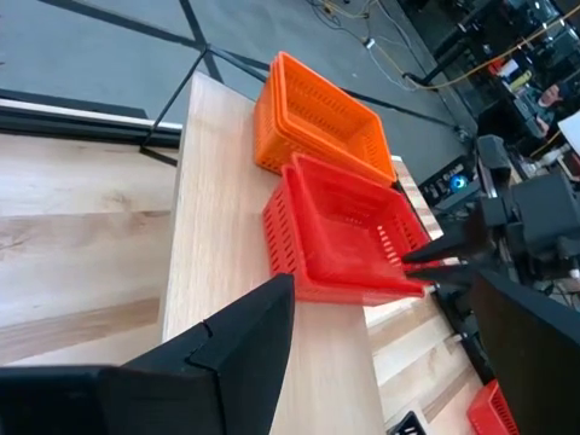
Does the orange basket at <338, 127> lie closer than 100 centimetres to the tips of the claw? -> Yep.
